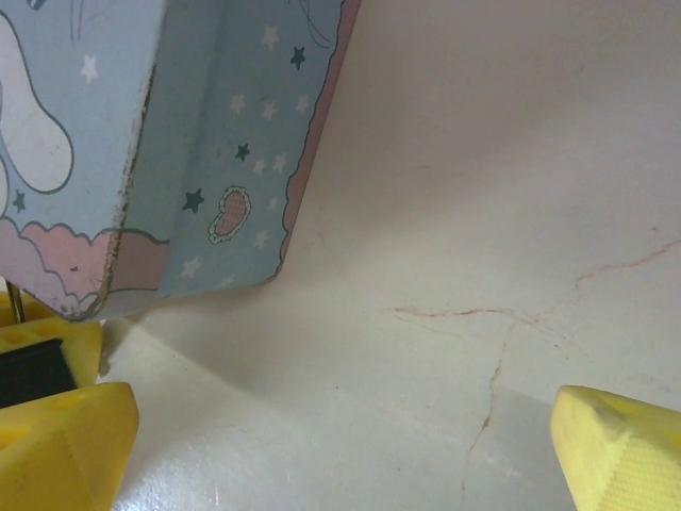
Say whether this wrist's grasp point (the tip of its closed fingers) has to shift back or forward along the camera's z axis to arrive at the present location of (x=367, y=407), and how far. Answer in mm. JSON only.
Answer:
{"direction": "forward", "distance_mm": 51}

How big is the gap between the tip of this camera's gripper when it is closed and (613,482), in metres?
0.052

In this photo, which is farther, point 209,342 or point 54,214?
point 209,342

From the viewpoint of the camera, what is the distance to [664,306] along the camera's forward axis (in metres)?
0.106

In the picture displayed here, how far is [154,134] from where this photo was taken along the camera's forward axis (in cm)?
8.9

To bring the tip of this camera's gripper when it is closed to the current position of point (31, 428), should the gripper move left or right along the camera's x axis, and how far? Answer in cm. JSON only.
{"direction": "left", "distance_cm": 5.4}

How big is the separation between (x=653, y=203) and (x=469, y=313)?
56mm

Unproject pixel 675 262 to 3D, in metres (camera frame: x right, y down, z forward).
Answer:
(0.086, 0.002, 0.105)

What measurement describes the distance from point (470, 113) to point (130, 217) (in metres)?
0.099

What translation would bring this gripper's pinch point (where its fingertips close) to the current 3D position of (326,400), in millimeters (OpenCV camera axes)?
(-6, 20, 59)

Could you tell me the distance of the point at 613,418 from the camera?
7.4cm

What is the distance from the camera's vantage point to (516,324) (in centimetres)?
12.3

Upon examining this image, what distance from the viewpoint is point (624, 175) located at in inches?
4.31

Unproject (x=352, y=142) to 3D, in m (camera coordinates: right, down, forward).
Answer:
(0.005, -0.039, 0.144)

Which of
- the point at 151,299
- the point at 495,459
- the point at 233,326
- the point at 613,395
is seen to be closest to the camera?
the point at 613,395

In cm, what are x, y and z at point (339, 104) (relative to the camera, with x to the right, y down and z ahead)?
(0.1, -5.2, 14.6)

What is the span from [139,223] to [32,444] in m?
0.047

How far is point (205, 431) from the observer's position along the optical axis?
180 millimetres

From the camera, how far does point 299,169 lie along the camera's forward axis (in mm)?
145

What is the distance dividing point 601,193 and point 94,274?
12.9 cm

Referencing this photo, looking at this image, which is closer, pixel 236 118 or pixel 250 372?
pixel 236 118

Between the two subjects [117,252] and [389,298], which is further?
[389,298]

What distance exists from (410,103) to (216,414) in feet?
0.476

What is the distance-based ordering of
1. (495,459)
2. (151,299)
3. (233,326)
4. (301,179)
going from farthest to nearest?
(233,326) > (301,179) > (495,459) > (151,299)

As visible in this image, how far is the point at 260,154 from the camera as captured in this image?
12.3 centimetres

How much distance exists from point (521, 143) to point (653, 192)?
35mm

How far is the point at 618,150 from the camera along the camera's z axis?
0.110m
